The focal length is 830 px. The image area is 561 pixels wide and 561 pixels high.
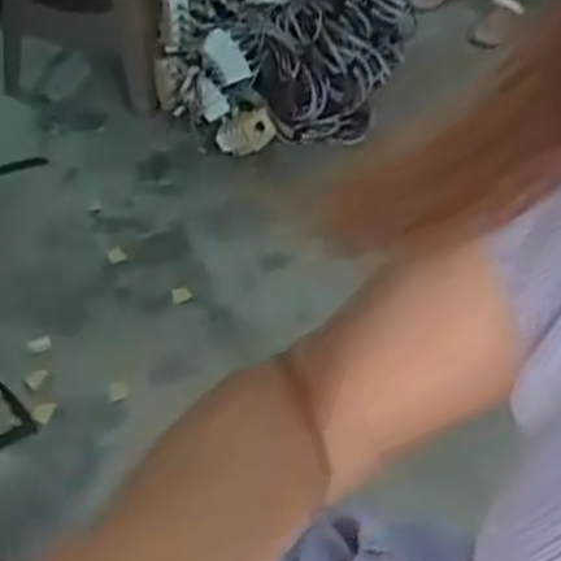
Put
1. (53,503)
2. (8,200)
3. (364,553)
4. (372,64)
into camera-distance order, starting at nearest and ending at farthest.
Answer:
(364,553) → (53,503) → (8,200) → (372,64)

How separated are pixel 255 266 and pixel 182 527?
1.23 meters

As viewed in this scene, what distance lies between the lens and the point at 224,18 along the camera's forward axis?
1717 millimetres

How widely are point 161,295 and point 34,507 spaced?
1.440 ft

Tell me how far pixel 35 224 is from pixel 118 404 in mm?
522

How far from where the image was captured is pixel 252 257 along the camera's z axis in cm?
155.4

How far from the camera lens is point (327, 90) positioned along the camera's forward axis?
1763 millimetres

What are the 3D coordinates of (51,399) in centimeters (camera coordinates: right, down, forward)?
(-36.1, 18.7, 128.5)

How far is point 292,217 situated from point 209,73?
36.7 centimetres

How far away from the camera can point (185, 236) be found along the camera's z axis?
1.55 m

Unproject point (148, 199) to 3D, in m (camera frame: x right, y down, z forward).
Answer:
(-0.262, -0.161, 1.641)

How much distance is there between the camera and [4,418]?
1241mm

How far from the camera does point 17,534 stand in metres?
1.21

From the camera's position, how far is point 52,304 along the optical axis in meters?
1.48

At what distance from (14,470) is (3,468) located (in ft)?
0.06

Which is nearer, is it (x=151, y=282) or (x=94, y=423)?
(x=94, y=423)

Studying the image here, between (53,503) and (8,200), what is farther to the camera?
(8,200)

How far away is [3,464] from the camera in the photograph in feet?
3.97

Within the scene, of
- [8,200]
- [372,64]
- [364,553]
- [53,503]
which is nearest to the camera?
[364,553]

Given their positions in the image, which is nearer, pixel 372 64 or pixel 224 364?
pixel 224 364

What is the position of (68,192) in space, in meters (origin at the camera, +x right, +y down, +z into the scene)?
(-0.445, -0.184, 1.723)

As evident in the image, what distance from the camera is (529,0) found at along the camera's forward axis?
2.14m

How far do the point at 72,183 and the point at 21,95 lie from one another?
0.28 metres
